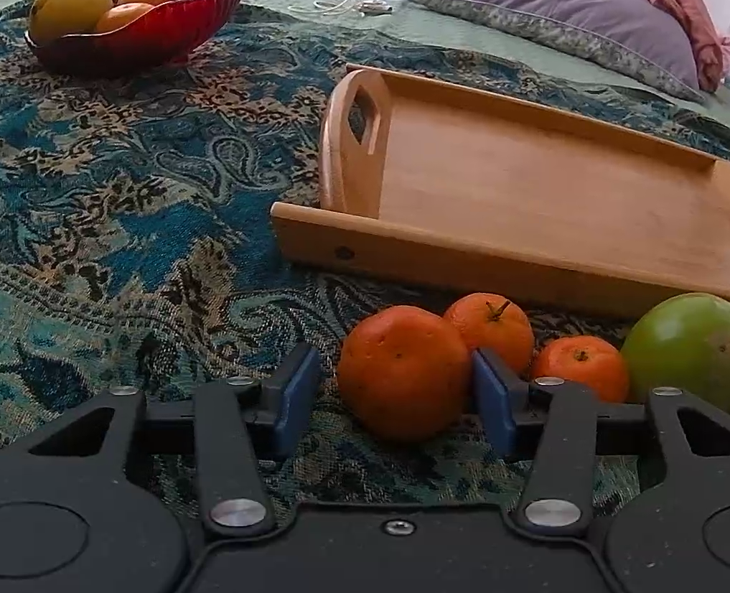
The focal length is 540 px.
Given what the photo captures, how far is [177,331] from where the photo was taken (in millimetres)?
161

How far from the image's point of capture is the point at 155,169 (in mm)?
270

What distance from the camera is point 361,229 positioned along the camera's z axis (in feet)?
0.684

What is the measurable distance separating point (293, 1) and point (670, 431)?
0.960m

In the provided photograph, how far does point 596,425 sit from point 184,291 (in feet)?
0.454

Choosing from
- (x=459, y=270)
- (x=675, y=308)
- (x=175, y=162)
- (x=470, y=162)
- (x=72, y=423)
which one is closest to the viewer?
(x=72, y=423)

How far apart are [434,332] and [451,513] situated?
8.0 centimetres

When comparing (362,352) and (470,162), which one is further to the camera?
(470,162)

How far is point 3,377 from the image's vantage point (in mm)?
146

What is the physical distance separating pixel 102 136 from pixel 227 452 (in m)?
0.272

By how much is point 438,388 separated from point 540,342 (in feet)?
0.277

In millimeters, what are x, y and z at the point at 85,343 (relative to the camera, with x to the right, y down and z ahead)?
(-97, 19, 168)

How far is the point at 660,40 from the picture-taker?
0.850 metres

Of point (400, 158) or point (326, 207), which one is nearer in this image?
point (326, 207)

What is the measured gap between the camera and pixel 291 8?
73.5cm

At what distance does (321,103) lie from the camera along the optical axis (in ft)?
1.224

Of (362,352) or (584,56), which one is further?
(584,56)

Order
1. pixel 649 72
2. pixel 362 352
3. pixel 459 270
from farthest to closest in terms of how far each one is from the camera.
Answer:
pixel 649 72 > pixel 459 270 > pixel 362 352

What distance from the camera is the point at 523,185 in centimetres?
31.1

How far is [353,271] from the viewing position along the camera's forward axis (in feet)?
0.717

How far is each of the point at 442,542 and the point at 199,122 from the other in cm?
32.6

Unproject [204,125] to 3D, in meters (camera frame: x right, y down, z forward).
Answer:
(-0.105, -0.109, 0.325)

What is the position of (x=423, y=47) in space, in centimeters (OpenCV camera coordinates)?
(6.6, -28.4, 56.6)
